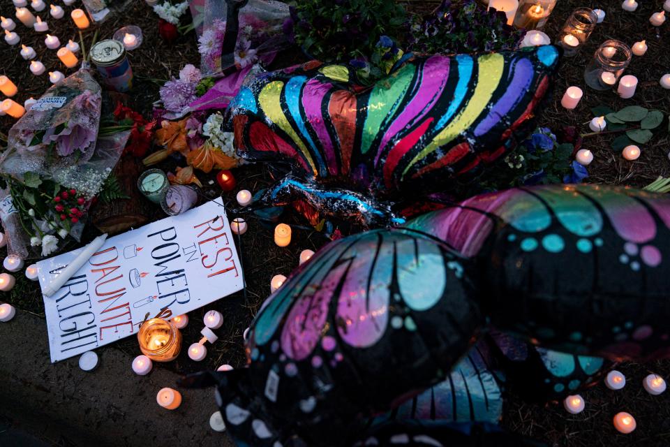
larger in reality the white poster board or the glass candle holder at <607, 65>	The white poster board
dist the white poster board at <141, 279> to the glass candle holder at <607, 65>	4 ft
